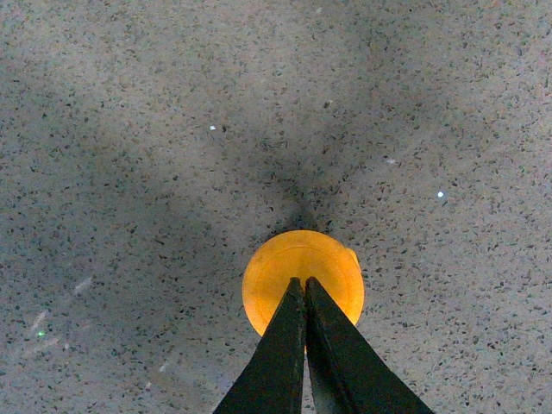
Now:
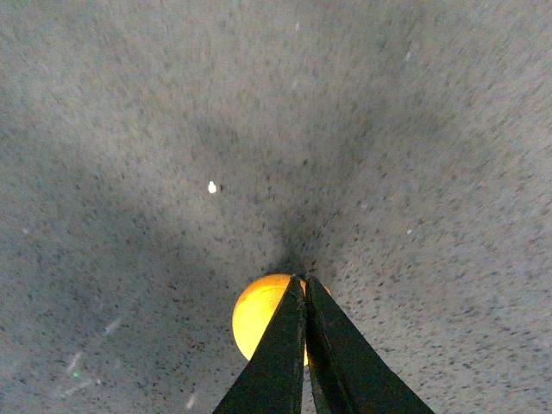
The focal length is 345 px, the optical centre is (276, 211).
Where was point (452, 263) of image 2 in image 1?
[484, 232]
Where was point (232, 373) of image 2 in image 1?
[226, 343]
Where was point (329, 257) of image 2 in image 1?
[346, 217]
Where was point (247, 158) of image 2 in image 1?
[256, 95]
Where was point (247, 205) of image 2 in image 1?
[254, 151]
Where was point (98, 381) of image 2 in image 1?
[66, 346]
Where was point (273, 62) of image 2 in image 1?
out of view
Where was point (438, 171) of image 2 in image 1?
[478, 127]
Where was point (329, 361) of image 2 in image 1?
on the gripper
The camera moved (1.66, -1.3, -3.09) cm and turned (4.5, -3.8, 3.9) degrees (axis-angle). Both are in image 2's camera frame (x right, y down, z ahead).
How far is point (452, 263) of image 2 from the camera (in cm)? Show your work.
In image 1: (484, 232)
Lens distortion: small
With the camera's turn undone = (484, 232) rotated by (-4.5, 3.8, -3.9) degrees = (520, 245)
Parallax in x = 520 - 452 = 68 px
Pixels from centre = 520 - 276 = 244 px
Depth = (focal length · move right - pixels from centre · move ahead) / parallax = (345 · 1.66 - 244 · (-3.09)) / 68 = (572.7 - (-753.96)) / 68 = 1326.66 / 68 = 19.5 cm
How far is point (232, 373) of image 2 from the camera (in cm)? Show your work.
In image 1: (226, 343)
Lens distortion: small
With the camera's turn undone = (226, 343) rotated by (-4.5, 3.8, -3.9) degrees = (258, 377)
Parallax in x = 258 - 232 = 26 px
Pixels from centre = 258 - 276 = -18 px
Depth = (focal length · move right - pixels from centre · move ahead) / parallax = (345 · 1.66 - (-18) · (-3.09)) / 26 = (572.7 - 55.62) / 26 = 517.08 / 26 = 19.9 cm
